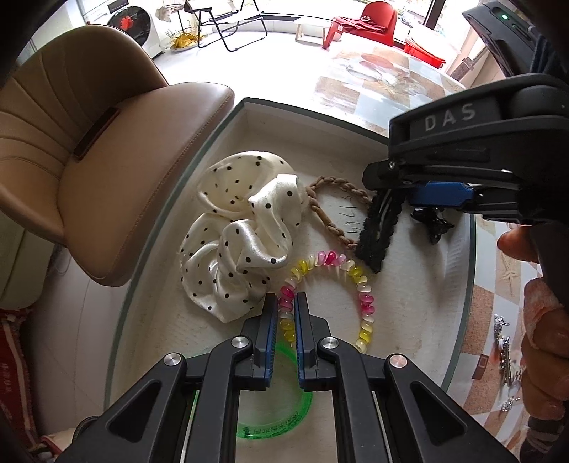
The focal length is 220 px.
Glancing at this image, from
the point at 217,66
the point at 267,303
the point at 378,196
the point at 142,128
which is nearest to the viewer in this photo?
the point at 267,303

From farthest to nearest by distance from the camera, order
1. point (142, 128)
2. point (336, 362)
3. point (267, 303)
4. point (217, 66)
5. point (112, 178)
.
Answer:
point (217, 66)
point (142, 128)
point (112, 178)
point (267, 303)
point (336, 362)

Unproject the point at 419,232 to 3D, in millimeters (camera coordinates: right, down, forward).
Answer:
(106, -9, 153)

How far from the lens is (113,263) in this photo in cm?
27.0

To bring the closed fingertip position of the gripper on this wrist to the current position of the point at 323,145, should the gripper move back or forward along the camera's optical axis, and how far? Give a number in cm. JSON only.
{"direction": "forward", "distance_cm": 3.3}

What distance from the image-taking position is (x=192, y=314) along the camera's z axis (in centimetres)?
13.2

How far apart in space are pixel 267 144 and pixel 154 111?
392 mm

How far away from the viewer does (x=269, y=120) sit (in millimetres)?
159

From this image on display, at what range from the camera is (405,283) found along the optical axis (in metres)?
0.14

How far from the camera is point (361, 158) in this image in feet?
0.53

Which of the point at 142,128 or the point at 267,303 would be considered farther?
the point at 142,128

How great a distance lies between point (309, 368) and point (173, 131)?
1.417ft

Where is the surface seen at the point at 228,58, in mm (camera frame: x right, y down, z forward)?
(-407, -1289, 1087)

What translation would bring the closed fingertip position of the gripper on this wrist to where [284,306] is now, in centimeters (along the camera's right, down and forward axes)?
(-0.1, 0.4, 0.1)

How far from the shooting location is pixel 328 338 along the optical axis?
81 millimetres

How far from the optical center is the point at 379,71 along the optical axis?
22.4 centimetres

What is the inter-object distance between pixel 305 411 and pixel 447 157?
0.15 meters

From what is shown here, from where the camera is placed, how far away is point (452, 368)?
9.6cm

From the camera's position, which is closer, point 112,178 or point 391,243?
point 391,243

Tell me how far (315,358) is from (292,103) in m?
0.22

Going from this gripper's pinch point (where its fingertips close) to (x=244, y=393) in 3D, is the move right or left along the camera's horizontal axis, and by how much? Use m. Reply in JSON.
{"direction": "left", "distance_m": 0.027}

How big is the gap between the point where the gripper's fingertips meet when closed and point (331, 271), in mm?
35

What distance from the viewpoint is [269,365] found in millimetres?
72

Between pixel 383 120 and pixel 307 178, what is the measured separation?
12.6 centimetres

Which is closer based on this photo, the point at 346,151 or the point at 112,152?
the point at 346,151

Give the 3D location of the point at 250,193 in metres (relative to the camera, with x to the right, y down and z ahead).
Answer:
(-0.019, -0.027, 0.113)

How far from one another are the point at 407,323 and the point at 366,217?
0.276 ft
